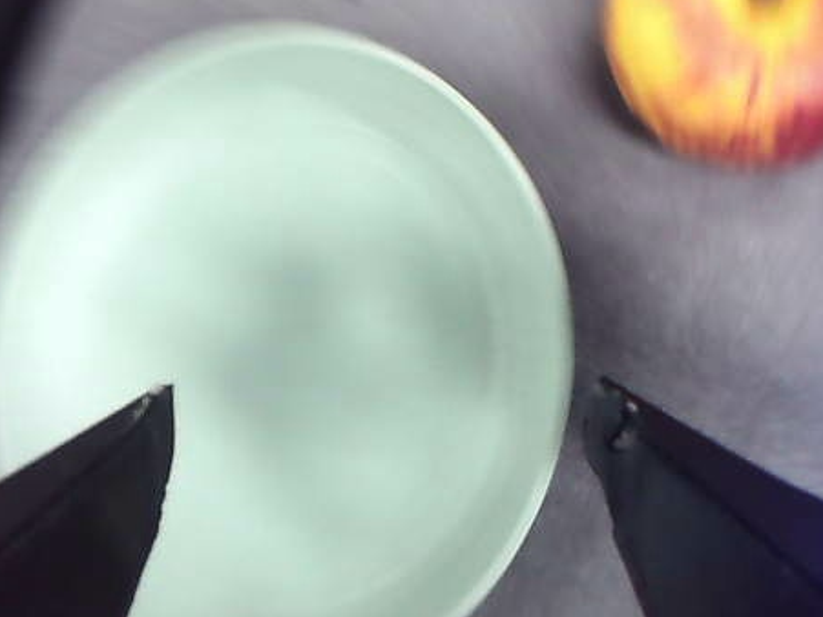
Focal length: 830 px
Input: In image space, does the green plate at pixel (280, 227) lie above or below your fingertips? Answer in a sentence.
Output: The green plate at pixel (280, 227) appears above the fingertips in the image.
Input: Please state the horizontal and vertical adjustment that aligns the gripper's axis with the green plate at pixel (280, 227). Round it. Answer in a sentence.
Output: To center the green plate at pixel (280, 227) on the tool axis, the gripper moves 4 cm left and 2 cm down.
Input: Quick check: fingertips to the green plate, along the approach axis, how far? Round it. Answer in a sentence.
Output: Along the gripper's pointing direction, the green plate lies ahead of the fingertips by 16 cm.
